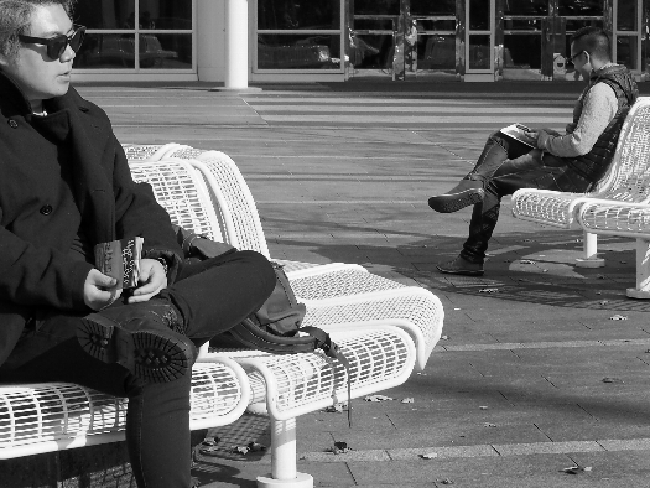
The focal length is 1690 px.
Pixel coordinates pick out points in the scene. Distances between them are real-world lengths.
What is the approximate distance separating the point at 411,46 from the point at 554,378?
90.1 ft

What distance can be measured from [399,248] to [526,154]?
1242mm

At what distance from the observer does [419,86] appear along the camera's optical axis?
1280 inches

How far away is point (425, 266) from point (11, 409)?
229 inches

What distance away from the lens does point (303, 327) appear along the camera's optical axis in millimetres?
4792

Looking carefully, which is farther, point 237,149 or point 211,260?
point 237,149

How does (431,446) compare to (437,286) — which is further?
(437,286)

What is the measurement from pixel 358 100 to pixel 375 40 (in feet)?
22.3

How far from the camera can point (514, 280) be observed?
9.46 meters

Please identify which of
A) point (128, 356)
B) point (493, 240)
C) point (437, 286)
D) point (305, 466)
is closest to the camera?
point (128, 356)

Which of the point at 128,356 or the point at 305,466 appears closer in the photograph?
the point at 128,356

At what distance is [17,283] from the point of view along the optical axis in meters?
4.14

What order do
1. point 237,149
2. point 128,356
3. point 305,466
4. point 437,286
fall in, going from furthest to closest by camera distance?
point 237,149 → point 437,286 → point 305,466 → point 128,356

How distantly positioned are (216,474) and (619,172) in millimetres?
4870

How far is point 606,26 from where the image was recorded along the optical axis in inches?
1341

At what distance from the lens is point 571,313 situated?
328 inches

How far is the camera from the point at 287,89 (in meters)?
31.0

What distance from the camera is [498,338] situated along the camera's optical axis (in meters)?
7.67

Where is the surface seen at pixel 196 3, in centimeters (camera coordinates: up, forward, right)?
(473, 3340, -252)

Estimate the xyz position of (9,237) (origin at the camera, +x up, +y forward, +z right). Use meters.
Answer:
(0.02, 4.18, -0.77)

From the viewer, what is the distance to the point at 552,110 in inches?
954

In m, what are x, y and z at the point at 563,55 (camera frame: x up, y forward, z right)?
(3.78, 33.68, 4.78)

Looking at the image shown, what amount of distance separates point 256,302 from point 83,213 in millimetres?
515
